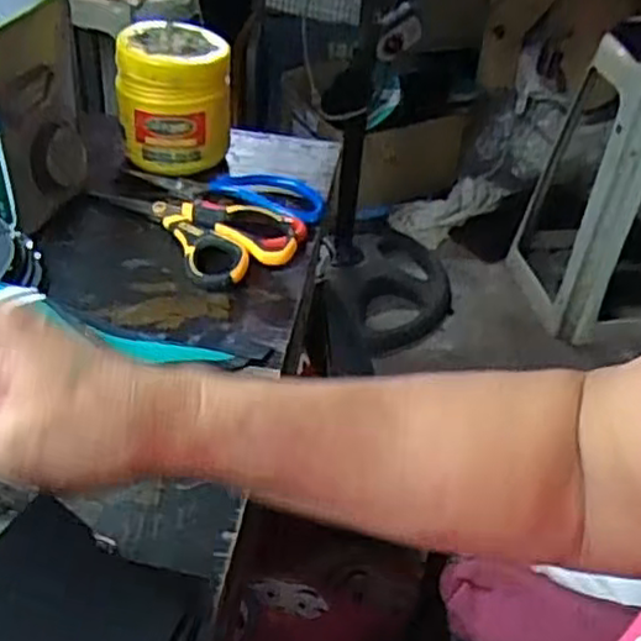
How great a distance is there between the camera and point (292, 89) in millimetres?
2053

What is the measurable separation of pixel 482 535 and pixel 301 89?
5.997 feet

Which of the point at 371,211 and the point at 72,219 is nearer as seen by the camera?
the point at 72,219

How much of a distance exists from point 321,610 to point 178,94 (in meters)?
0.443

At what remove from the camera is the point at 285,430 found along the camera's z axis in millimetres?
326

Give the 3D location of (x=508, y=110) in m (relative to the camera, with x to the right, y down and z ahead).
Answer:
(0.422, -0.472, 1.937)

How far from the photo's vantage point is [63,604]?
329 millimetres

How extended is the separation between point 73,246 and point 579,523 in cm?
42.1

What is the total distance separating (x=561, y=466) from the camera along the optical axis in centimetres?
35.4

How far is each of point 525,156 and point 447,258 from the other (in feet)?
0.977

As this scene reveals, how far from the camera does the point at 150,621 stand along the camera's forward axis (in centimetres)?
33.6

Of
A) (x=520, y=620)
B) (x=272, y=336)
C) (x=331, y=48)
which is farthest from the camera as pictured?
(x=331, y=48)

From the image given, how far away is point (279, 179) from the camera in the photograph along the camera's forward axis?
711mm

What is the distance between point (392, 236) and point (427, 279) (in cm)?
15.2

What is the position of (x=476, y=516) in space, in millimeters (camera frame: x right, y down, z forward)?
(68, 86, 357)

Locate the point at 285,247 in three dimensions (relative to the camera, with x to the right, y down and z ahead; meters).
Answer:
(-0.026, -0.052, 0.601)

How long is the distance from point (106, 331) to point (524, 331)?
1286 millimetres

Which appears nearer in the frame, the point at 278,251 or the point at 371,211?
the point at 278,251

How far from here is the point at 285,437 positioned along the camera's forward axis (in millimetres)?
326

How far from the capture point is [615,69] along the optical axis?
1.479 m

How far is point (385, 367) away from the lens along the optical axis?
5.442ft

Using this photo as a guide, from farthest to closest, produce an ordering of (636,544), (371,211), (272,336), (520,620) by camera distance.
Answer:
1. (371,211)
2. (520,620)
3. (272,336)
4. (636,544)
